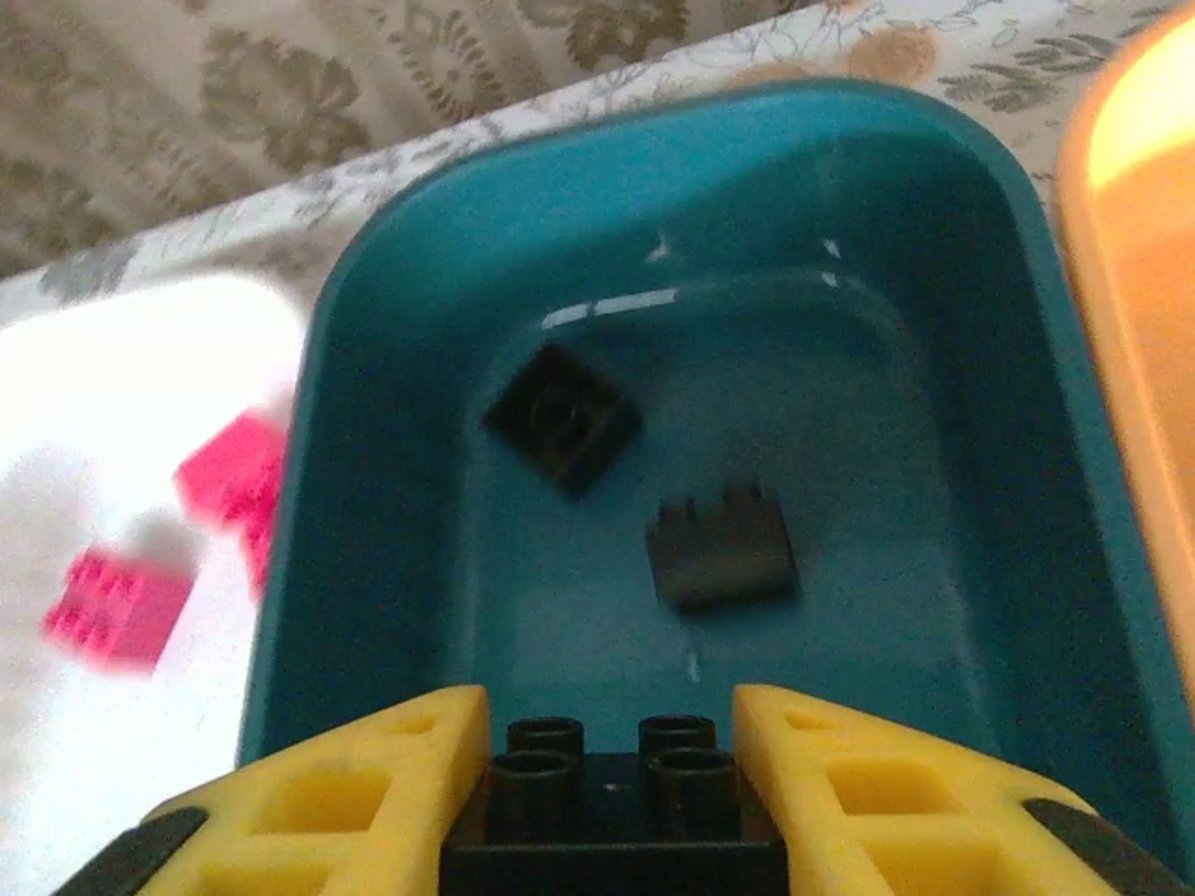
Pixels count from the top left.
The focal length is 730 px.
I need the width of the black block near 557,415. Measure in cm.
Maybe 3.5 centimetres.
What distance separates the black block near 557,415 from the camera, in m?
Maybe 0.198 metres.
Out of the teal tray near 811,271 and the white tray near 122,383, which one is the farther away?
The white tray, by depth.
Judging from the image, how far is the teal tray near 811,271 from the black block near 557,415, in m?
~0.084 metres
